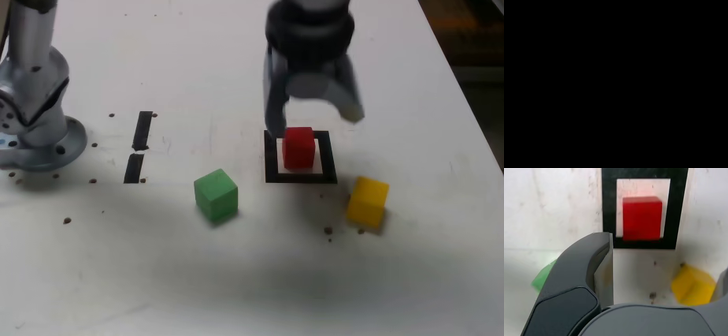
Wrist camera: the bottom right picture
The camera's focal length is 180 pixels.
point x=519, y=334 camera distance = 31.5 centimetres
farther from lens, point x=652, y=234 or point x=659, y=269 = Point x=659, y=269
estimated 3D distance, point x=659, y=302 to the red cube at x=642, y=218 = 15.0 centimetres
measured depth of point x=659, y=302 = 27.6 centimetres
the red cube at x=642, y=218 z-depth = 18.5 centimetres
